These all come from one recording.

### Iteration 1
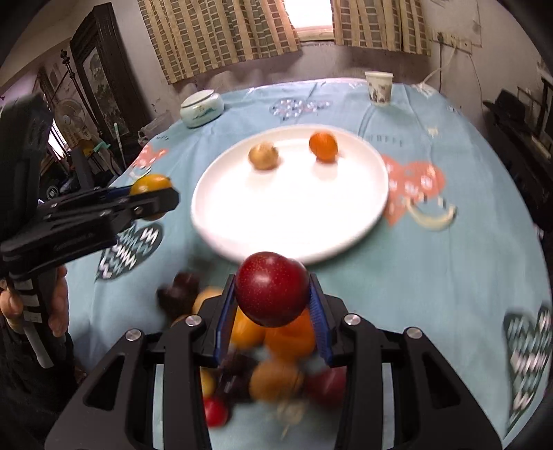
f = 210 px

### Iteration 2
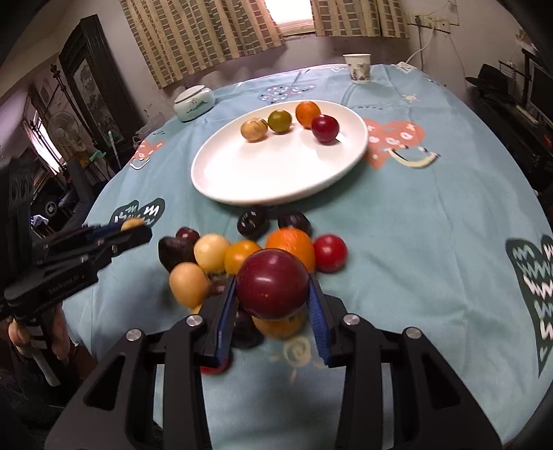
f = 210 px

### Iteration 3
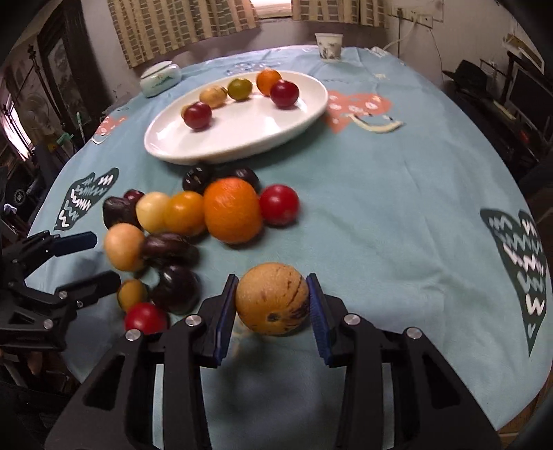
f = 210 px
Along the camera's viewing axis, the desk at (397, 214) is 149 millimeters out.
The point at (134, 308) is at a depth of 116 millimeters.
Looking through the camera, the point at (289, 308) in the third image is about 100 millimeters away.
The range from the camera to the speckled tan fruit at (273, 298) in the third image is 100 millimeters.
